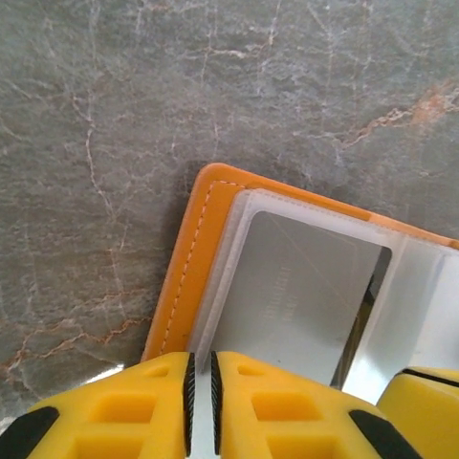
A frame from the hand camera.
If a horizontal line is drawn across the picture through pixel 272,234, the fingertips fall below it.
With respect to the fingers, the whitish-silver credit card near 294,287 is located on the right.
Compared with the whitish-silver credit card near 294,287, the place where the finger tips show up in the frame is lower.
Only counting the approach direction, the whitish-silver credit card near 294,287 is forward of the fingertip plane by 1.9 centimetres.
